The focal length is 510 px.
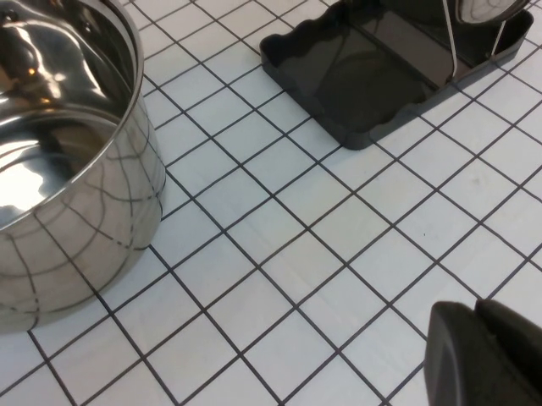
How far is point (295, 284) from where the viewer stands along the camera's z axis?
36.1 centimetres

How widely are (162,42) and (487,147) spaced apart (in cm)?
32.1

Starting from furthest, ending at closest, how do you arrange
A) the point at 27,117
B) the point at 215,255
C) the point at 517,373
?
the point at 27,117, the point at 215,255, the point at 517,373

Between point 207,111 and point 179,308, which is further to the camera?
point 207,111

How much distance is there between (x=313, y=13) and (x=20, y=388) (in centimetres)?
42.5

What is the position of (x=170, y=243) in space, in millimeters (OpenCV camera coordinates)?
(-73, 25, 386)

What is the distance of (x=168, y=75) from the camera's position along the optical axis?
487 mm

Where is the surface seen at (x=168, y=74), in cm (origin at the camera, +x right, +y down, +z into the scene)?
(-9.5, -13.0, 48.9)

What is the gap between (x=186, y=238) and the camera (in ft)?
1.270

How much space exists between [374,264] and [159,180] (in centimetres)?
16.8

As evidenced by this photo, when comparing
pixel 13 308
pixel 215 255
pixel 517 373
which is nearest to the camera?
pixel 517 373

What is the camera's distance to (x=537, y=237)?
37.1cm

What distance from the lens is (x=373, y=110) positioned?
448 mm

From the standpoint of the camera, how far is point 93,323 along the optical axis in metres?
0.354

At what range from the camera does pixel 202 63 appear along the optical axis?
19.51 inches

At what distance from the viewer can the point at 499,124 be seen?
0.429m

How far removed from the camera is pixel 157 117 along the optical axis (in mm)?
458

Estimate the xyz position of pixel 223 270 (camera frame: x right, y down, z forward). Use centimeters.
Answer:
(-3.2, 4.4, 37.1)

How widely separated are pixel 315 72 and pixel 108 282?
266 millimetres

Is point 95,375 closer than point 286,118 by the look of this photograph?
Yes

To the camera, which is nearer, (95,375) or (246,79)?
(95,375)

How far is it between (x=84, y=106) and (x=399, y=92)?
10.87 inches

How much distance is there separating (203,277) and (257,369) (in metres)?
0.077
